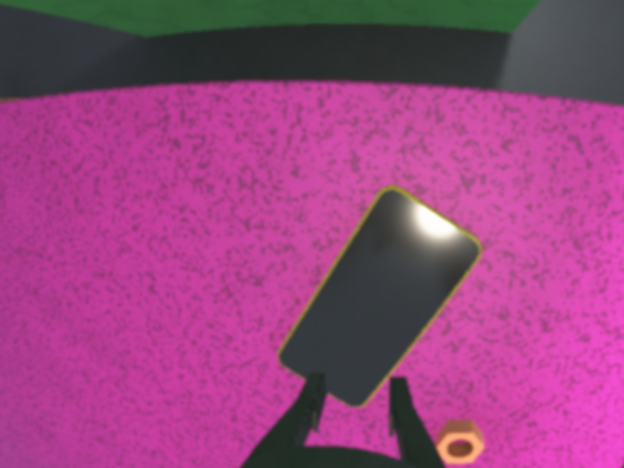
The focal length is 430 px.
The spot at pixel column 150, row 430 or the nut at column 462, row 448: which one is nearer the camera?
The nut at column 462, row 448
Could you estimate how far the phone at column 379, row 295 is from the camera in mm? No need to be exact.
272 mm
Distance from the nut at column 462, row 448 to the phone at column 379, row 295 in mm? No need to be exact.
147 mm
